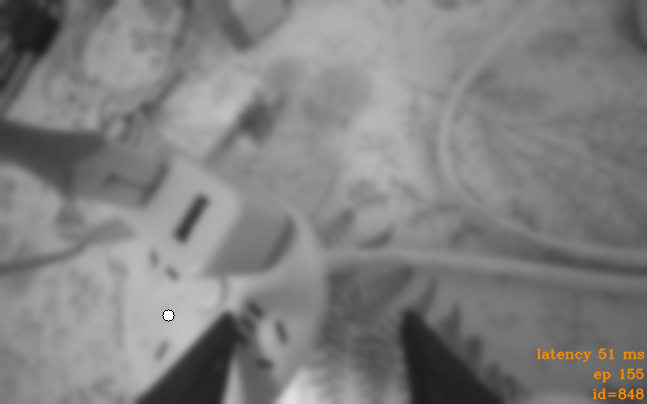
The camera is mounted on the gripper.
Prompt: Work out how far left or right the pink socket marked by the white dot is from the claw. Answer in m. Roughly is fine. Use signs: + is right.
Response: -0.07

